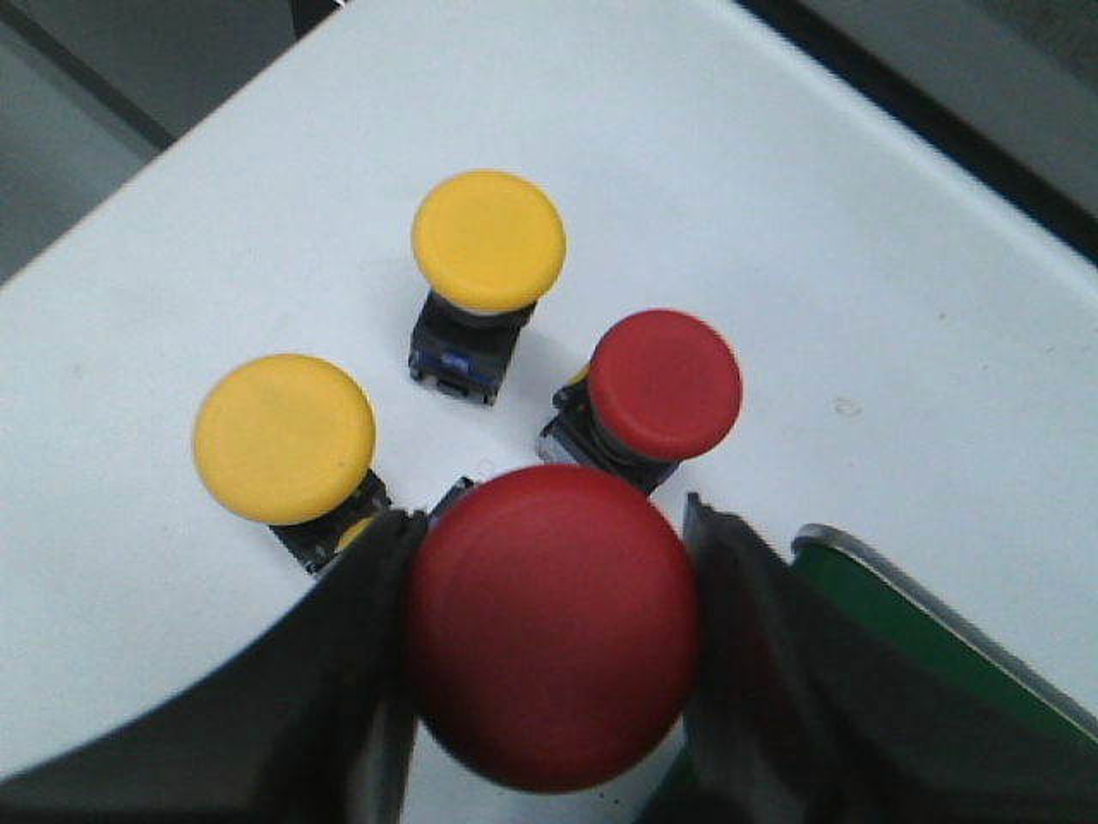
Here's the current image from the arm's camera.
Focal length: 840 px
Operator: Which horizontal direction in the image must a gripper holding the yellow mushroom-cap button seen at (x=283, y=430) go to deliver it to the red button seen at (x=555, y=596), left or right?
Robot: Right
Operator: Measuring how far the red button seen at (x=555, y=596) is from the yellow mushroom-cap button seen at (x=283, y=430), with the tape's end hooked on the yellow mushroom-cap button seen at (x=283, y=430), which way does the tape run across the photo: right or left?
Robot: Right
